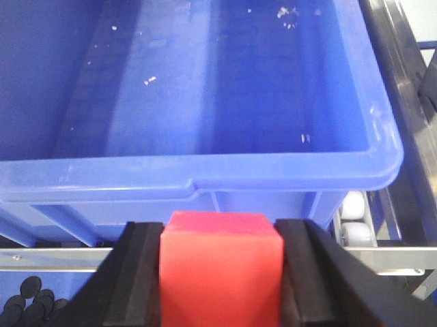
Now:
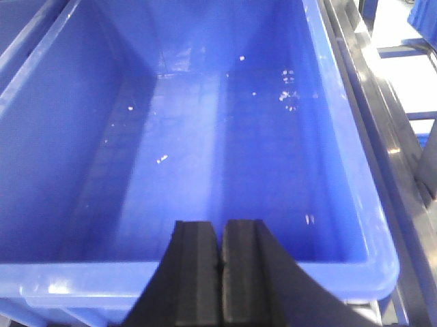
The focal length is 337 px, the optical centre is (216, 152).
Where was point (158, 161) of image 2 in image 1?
[146, 83]
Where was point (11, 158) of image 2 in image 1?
out of view
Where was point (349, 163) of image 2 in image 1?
[354, 53]
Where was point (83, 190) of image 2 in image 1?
[67, 112]
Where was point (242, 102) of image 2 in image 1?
[236, 20]
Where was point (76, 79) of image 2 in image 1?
out of view
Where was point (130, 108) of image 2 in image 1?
[114, 28]
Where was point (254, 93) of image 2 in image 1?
[249, 10]
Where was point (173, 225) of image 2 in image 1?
[162, 146]
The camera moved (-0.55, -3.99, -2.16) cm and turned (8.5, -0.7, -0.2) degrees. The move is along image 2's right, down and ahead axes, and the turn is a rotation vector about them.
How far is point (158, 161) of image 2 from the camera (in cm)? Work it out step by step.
In image 1: (146, 83)
Lens distortion: small
With the camera's turn undone = (146, 83) rotated by (-8.5, 0.7, 0.2) degrees = (152, 134)
Shift in y = 134 - 161 = -27 px
Pixels from centre = 134 - 152 = -18 px
Depth = (focal length × move down - pixels from centre × move ahead) / shift = (337 × (-3.99) - (-18) × (-2.16)) / (-27) = (-1344.63 - 38.88) / (-27) = -1383.51 / (-27) = 51.2 cm
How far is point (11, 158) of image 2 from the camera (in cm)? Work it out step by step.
In image 1: out of view, so can't triangulate
Depth by eye ≈ 35.8 cm
